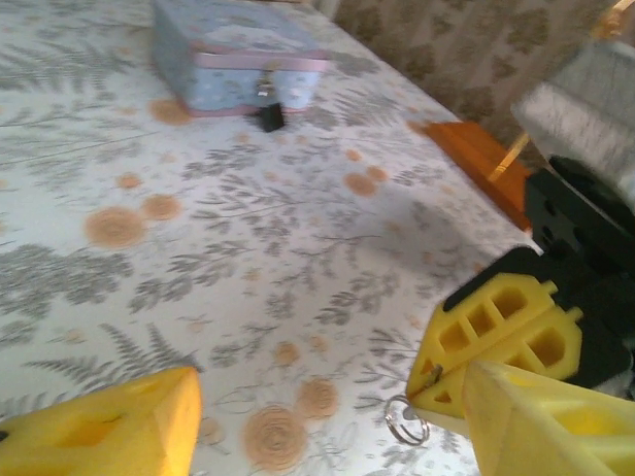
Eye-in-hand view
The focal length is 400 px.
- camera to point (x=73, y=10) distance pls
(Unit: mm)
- approximately 493mm
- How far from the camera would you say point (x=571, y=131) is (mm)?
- approximately 95mm
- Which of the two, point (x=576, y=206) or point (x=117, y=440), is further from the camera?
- point (x=576, y=206)
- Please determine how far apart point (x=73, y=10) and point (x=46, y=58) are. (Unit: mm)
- approximately 124mm
